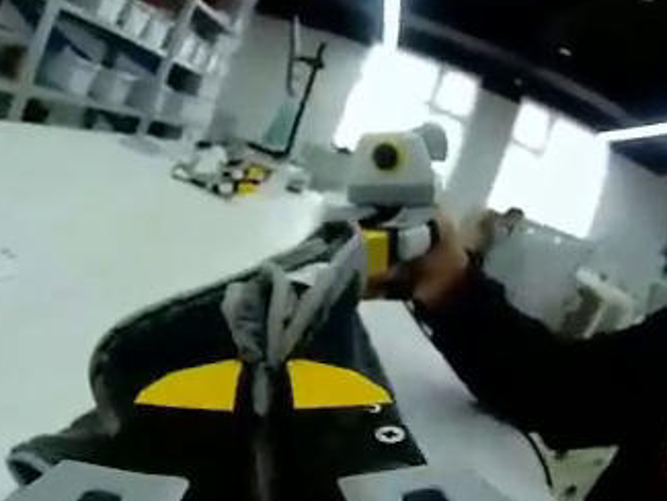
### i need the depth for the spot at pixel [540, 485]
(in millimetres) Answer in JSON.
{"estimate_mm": 359}

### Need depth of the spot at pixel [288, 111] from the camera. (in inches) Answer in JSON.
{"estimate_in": 85.6}

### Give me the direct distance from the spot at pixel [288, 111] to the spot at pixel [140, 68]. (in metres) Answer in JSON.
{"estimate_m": 2.402}

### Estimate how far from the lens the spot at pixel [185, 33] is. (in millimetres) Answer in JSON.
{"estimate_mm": 3219}

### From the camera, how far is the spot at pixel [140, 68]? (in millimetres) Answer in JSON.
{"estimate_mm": 3639}

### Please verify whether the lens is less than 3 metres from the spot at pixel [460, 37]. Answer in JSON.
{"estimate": false}

